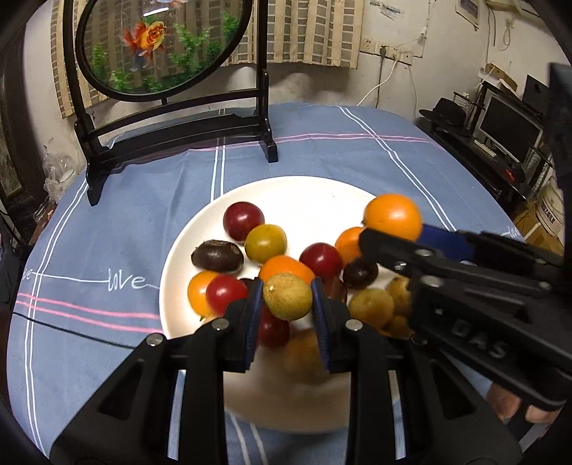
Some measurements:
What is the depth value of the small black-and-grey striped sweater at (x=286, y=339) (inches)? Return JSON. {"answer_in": null}
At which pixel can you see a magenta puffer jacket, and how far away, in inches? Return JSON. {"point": null, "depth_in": null}
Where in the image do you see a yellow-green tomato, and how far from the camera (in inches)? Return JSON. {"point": [265, 243], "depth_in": 7.5}
